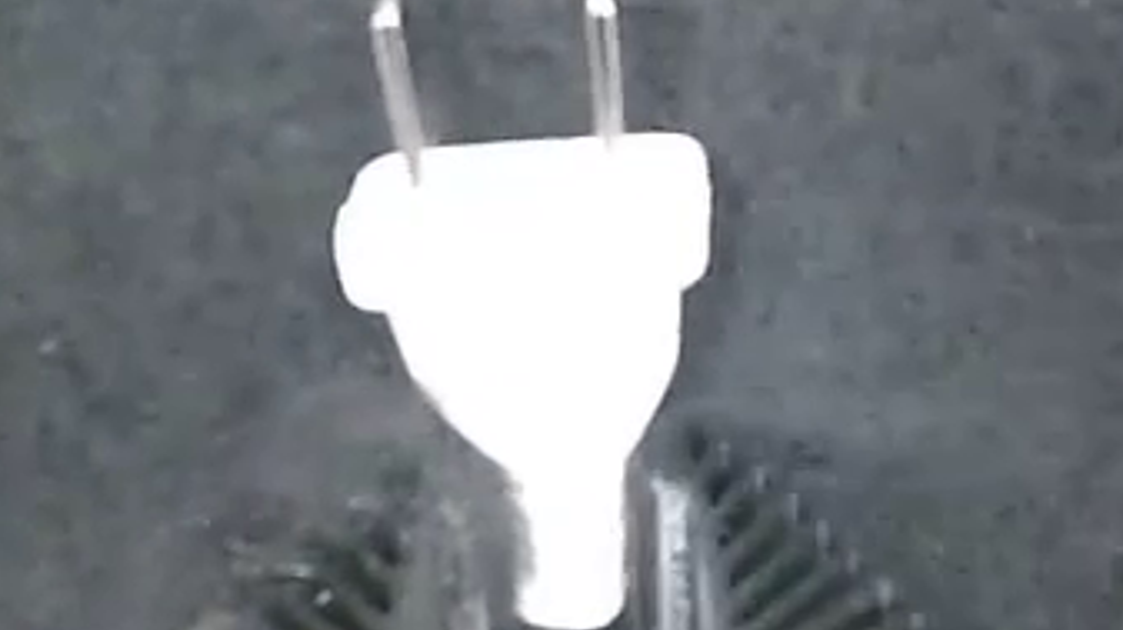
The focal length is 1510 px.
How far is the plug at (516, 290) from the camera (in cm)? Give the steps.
True span: about 2.5 cm
Edges: (335, 259), (682, 320)
Apparent span = sqrt((682 - 335)^2 + (320 - 259)^2) = 352 px
Distance = focal length * true span / apparent span = 1510 * 2.5 / 352 = 10.7 cm
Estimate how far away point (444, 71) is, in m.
0.102
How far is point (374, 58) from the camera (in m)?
0.101
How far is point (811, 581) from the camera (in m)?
0.105
